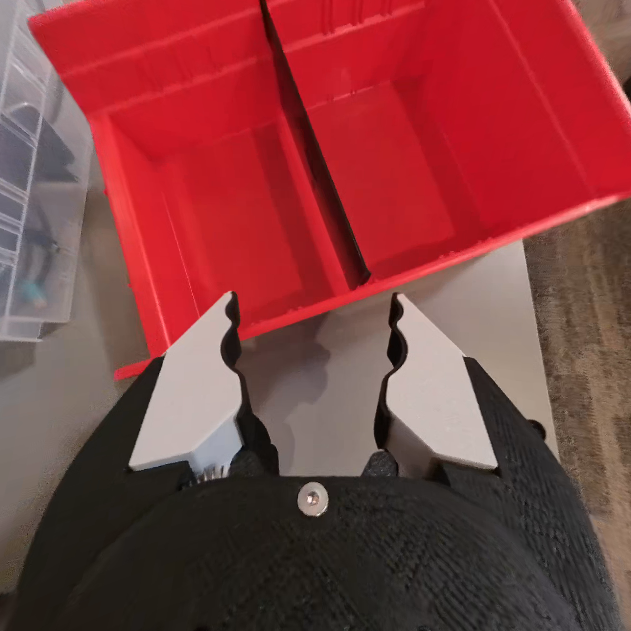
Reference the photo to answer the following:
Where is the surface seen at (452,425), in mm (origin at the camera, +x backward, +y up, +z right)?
(-67, -28, 35)

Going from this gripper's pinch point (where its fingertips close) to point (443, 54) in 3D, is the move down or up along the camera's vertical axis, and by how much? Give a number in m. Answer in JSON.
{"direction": "up", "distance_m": 0.197}

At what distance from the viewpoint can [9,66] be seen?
179 mm

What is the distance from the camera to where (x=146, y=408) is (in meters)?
0.072

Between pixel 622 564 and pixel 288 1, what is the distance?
149.1cm

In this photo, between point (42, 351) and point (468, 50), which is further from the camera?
point (42, 351)

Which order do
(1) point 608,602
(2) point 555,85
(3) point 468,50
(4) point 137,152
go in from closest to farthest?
1. (1) point 608,602
2. (2) point 555,85
3. (3) point 468,50
4. (4) point 137,152

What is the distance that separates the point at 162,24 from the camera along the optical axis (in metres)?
0.167

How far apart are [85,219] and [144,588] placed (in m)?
0.313

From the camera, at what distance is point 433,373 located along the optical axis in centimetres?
8.3

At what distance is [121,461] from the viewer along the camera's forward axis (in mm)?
60

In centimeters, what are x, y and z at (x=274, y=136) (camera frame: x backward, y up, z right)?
(-24.9, 16.8, -3.9)

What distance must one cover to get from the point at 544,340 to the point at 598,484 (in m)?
0.467

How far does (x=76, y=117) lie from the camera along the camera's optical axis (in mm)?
239

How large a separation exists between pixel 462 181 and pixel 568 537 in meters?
0.260

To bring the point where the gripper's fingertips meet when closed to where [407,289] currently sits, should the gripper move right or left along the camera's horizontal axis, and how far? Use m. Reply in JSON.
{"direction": "right", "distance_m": 0.079}

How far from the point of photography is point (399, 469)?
0.235ft

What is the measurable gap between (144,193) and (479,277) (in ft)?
0.932

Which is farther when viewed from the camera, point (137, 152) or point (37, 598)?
point (137, 152)

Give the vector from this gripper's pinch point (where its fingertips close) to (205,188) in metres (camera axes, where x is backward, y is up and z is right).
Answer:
(-0.091, 0.103, -0.101)

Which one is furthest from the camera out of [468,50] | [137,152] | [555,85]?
[137,152]

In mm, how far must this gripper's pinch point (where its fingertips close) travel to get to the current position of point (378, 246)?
106

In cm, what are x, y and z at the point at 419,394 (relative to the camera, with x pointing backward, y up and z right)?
(-7.6, -2.3, 3.0)

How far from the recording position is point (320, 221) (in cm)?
23.6

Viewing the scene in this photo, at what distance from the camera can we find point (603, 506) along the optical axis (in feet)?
2.708

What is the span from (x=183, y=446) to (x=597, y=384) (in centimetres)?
127.5

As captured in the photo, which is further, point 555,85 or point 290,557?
point 555,85
